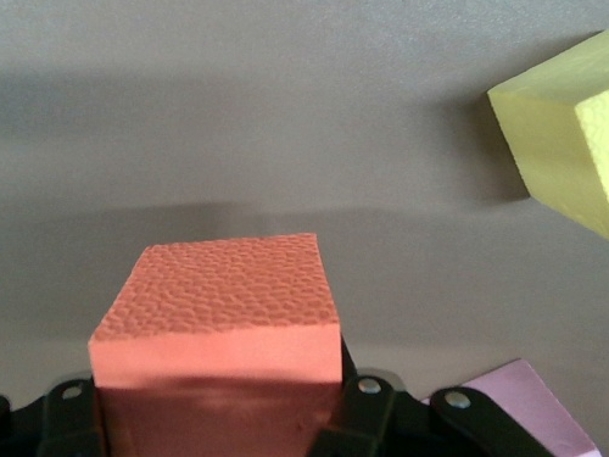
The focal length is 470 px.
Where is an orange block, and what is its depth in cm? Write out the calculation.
Location: (214, 350)
Endpoints: (91, 360), (340, 342)
Apparent span = √((340 - 91)² + (360 - 342)²) = 250 px
Real span ≈ 6.3 cm
Depth = focal length × real span / apparent span = 470 × 6.3 / 250 = 11.8 cm
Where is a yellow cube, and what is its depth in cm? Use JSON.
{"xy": [574, 116], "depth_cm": 15.8}
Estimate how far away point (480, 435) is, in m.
0.09
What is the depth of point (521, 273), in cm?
23.7
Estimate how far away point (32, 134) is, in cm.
21.6
